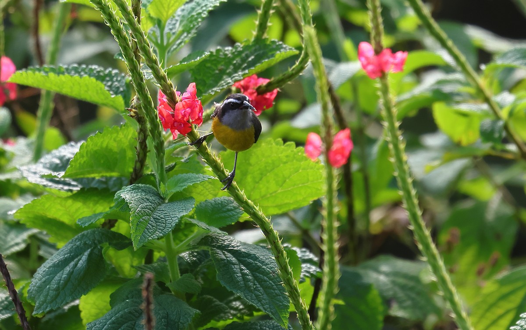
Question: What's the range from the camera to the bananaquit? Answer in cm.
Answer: 69.3

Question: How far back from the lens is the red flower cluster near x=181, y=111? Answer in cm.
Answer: 64.2

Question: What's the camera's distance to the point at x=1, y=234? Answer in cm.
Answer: 88.1

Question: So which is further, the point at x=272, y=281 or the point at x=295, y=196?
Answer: point at x=295, y=196

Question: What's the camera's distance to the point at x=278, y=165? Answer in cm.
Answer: 77.3

